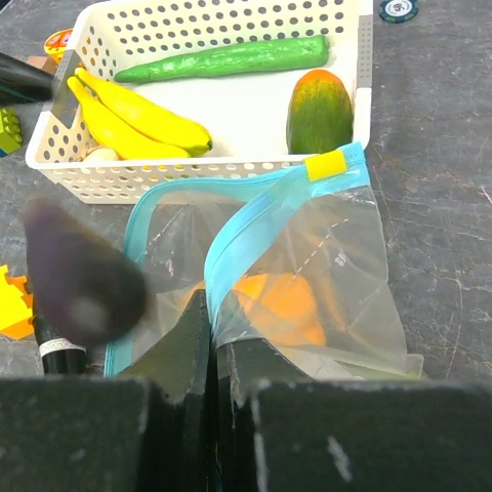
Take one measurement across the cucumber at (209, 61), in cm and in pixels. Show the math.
Real size ≈ 22.9 cm
Edges: (121, 70), (328, 50)
Size in the image = √((328 − 121)² + (70 − 50)²) = 208 px
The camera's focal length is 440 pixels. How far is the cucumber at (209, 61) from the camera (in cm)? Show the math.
Distance = focal length × real size ÷ size in the image = 440 × 22.9 ÷ 208 = 48.4 cm
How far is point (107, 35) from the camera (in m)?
0.489
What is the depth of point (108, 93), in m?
0.451
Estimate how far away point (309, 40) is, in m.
0.441
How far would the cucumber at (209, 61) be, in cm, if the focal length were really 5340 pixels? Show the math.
Distance = focal length × real size ÷ size in the image = 5340 × 22.9 ÷ 208 = 587.9 cm
